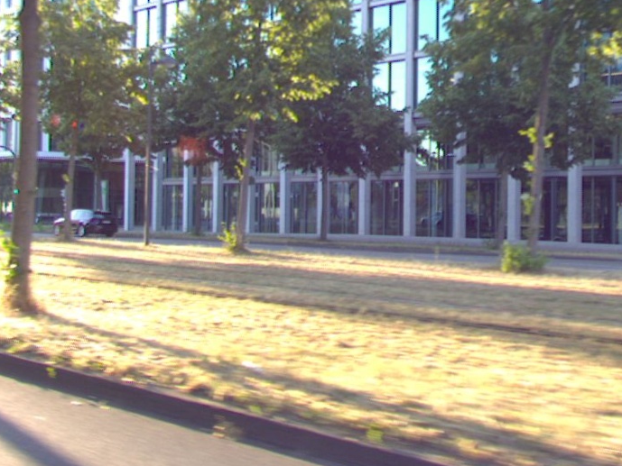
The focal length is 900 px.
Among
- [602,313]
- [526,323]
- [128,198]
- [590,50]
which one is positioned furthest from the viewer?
[128,198]

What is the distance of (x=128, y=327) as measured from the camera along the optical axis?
1001 cm

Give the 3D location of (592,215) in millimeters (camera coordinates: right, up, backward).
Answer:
(14606, 830, -45355)

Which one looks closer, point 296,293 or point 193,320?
point 193,320

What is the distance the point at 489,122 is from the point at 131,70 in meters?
13.0

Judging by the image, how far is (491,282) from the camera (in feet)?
56.3

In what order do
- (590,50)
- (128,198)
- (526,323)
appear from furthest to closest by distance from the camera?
(128,198) → (590,50) → (526,323)

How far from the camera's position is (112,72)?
103 ft

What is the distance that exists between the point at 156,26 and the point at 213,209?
15999mm

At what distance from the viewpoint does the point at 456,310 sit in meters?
11.9

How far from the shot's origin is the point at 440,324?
34.7 ft

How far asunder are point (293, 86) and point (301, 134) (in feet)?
48.3

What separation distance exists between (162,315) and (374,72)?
1267 inches

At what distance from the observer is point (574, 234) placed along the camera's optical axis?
145ft

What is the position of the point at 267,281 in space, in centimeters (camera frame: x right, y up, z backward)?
(-72, -84, -1627)

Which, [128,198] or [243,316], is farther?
[128,198]

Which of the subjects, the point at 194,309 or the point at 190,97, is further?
the point at 190,97

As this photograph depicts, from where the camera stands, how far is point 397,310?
11828 millimetres

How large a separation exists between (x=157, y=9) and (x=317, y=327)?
65168mm

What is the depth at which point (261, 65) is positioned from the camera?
84.6 ft

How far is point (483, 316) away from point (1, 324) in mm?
5429

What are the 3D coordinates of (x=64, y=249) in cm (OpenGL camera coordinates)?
(-776, -47, -3003)

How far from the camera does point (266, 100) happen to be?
83.5 ft
